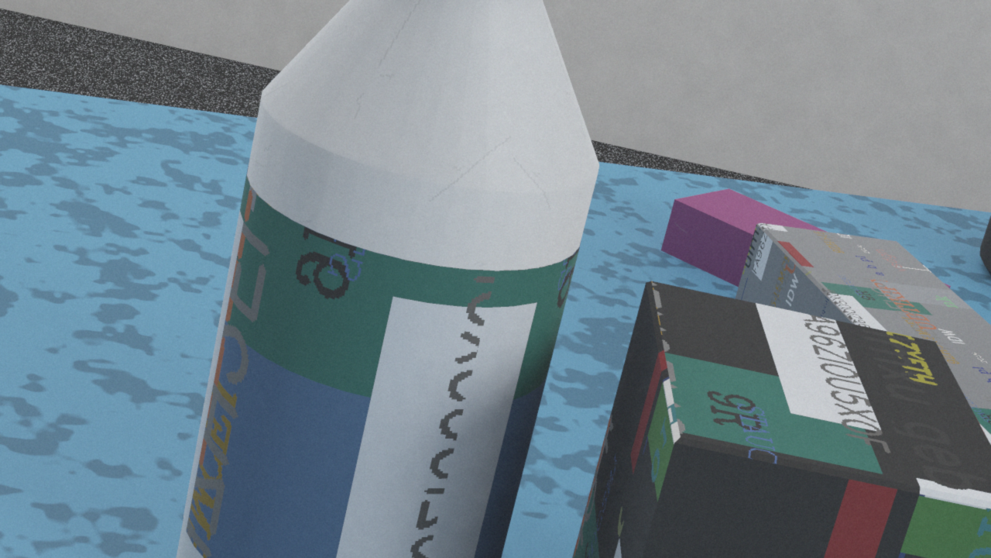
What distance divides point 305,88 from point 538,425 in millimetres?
168

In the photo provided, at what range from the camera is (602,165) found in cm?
68.7

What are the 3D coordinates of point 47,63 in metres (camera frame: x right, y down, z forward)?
(-0.723, -0.348, 3.081)

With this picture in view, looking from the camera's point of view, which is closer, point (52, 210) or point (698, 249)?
point (52, 210)

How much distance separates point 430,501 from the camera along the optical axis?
13.02 inches

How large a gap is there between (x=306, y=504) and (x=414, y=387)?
0.096 ft

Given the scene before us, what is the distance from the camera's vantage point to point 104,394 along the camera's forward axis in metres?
0.430

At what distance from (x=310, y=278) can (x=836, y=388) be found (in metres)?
0.091

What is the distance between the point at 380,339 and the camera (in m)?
0.317

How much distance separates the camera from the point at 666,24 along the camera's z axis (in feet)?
10.807

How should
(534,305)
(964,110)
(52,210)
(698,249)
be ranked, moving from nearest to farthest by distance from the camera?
(534,305) < (52,210) < (698,249) < (964,110)

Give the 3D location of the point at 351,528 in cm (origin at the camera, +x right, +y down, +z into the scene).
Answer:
(-2.5, 4.3, 32.9)

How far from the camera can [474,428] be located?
329 mm

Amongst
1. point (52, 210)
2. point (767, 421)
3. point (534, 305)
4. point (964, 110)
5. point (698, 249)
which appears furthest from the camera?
point (964, 110)

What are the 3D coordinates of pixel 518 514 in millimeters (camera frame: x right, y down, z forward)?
(5, 52, 421)

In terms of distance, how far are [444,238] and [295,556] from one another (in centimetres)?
6.5

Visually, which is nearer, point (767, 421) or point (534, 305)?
point (767, 421)

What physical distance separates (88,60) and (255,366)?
2912 mm

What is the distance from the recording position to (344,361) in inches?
12.56

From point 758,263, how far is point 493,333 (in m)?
0.228

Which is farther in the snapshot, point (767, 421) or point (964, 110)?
point (964, 110)

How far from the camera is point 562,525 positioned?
0.421m

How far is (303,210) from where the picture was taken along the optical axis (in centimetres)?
31.6
